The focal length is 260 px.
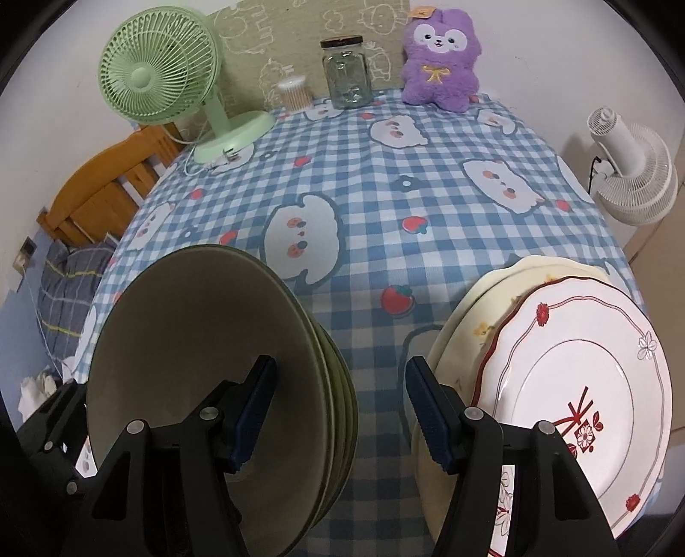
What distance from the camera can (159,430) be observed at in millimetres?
65

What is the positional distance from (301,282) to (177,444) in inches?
6.33

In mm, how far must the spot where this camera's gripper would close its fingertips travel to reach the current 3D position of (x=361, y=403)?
44

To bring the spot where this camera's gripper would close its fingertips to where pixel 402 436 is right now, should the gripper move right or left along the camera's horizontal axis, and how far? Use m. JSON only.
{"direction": "right", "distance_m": 0.037}

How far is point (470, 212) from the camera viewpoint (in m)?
0.22

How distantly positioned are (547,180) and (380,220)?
23.3 centimetres

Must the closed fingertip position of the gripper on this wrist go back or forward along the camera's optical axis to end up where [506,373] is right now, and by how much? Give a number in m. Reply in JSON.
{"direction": "back", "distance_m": 0.024}

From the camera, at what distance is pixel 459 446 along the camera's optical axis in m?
0.06

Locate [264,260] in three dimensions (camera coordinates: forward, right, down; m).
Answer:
(0.230, -0.068, -0.031)

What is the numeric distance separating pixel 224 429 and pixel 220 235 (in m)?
0.24

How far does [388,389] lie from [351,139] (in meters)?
0.31

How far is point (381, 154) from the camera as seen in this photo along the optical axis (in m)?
0.28

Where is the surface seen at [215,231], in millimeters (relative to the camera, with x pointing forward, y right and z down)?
(269, -141, -71)

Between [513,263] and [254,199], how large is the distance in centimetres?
27.6

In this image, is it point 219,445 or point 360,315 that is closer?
point 219,445

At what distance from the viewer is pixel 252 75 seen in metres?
0.38

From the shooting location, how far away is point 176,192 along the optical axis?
346 mm

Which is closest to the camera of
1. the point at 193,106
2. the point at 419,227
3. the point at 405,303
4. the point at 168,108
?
the point at 405,303

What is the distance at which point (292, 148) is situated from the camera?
331mm

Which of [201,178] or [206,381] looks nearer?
[206,381]

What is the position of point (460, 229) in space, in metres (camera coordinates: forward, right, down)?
(0.209, 0.104, -0.057)

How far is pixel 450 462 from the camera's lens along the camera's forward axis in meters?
0.06

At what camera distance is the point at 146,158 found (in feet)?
1.56

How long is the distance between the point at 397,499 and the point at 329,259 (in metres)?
0.18

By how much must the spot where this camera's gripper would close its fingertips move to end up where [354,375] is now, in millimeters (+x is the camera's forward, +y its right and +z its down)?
(37, 8, 16)

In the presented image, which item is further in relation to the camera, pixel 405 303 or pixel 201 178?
pixel 201 178

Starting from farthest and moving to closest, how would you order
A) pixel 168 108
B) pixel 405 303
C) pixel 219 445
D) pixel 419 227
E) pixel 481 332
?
pixel 168 108 > pixel 419 227 > pixel 405 303 > pixel 481 332 > pixel 219 445
